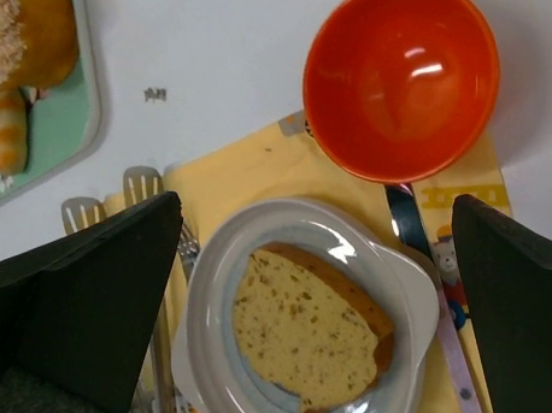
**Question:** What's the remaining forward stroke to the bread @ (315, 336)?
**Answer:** 0.014 m

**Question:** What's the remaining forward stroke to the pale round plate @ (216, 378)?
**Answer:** 0.010 m

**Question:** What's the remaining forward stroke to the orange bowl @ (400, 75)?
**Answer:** 0.129 m

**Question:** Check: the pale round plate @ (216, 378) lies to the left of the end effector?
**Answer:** yes

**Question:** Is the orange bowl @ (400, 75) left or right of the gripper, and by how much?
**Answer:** right: 0.045 m

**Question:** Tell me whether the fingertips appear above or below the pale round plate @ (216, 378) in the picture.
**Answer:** above

